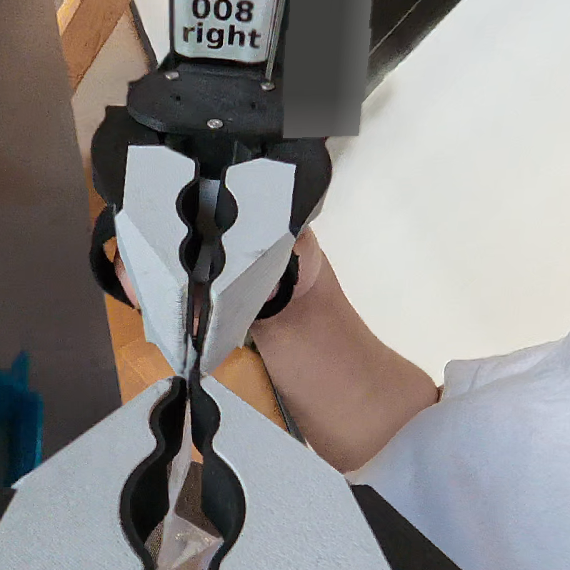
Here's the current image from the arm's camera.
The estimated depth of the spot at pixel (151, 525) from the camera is 0.097 m.
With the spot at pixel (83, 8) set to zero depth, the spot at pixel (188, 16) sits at -2.352 m.
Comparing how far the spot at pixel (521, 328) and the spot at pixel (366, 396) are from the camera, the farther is the spot at pixel (521, 328).
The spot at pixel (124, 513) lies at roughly 0.082 m from the camera.
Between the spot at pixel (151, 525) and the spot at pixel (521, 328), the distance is 2.456 m.
